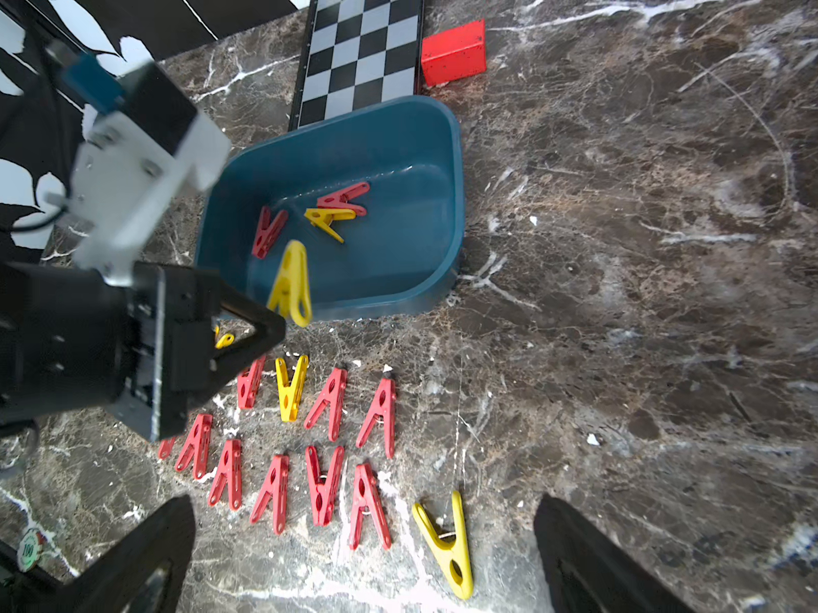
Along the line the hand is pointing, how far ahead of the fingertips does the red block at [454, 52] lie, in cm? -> 33.0
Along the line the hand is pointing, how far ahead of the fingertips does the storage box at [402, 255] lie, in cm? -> 24.1
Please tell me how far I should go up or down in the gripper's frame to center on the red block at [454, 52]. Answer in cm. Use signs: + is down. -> -14.9
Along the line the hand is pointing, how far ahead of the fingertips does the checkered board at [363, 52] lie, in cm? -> 38.2
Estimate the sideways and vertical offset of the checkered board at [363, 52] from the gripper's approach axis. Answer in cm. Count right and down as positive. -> (-0.2, -15.7)
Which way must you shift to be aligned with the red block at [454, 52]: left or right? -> right
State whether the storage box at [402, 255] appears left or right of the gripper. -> right
